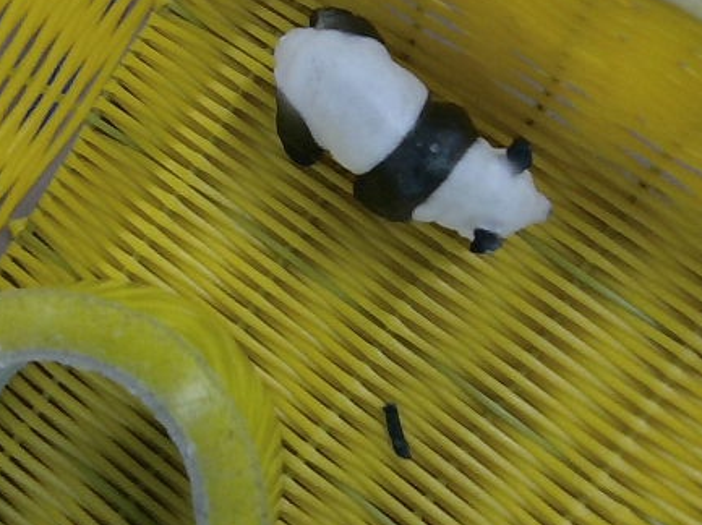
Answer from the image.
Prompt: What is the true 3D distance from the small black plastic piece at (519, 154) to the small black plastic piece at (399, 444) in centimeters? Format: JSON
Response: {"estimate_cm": 9.4}

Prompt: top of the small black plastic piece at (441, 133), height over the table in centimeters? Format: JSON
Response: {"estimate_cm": 4.7}

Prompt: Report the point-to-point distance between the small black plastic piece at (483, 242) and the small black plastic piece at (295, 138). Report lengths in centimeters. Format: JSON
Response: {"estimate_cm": 6.0}

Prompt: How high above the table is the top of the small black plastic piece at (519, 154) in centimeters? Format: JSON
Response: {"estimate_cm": 4.1}

